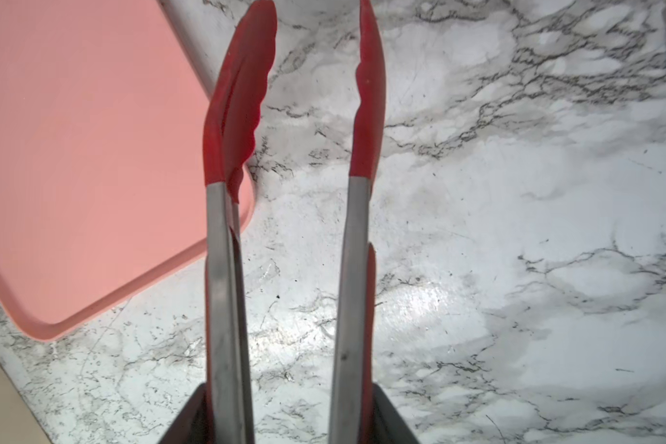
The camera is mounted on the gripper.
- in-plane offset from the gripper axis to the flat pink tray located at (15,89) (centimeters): 21.3 to the left / 5.7 up
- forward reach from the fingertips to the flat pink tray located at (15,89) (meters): 0.211
